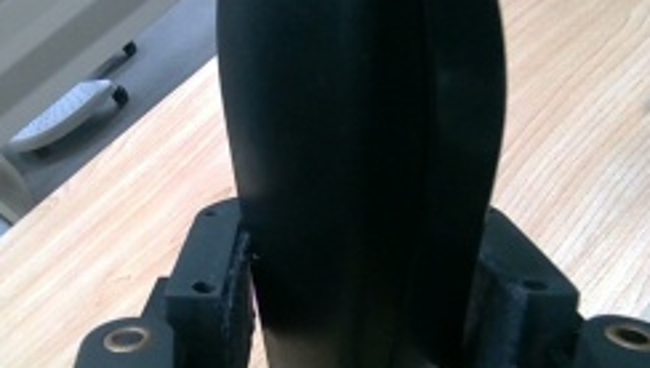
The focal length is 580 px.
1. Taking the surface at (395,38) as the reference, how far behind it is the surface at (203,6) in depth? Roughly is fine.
My estimate is 2.15 meters.
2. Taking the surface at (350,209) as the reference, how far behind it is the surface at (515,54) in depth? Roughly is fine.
My estimate is 0.34 meters.
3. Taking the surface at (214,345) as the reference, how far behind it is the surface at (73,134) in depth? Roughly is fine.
My estimate is 1.89 meters.
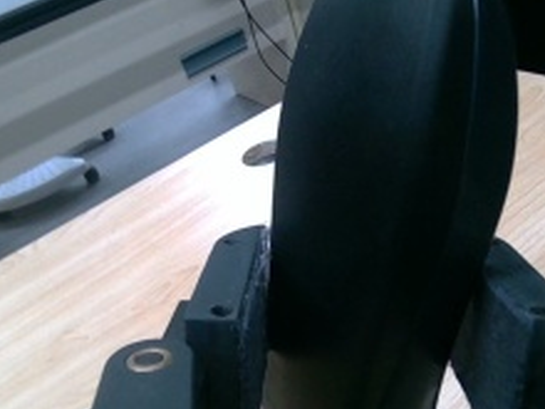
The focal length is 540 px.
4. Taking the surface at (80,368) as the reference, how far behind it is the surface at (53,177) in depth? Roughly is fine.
My estimate is 1.54 meters.
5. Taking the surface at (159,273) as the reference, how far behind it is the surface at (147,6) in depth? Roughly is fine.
My estimate is 1.08 meters.
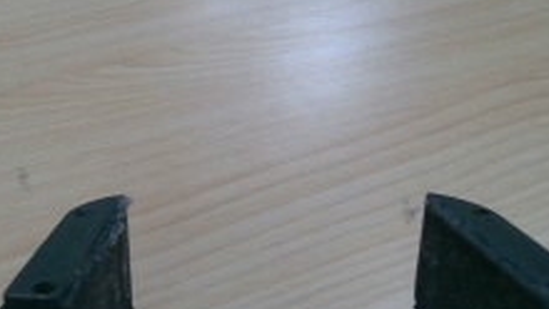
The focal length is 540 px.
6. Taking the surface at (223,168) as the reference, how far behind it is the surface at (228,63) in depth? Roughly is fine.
My estimate is 0.06 meters.
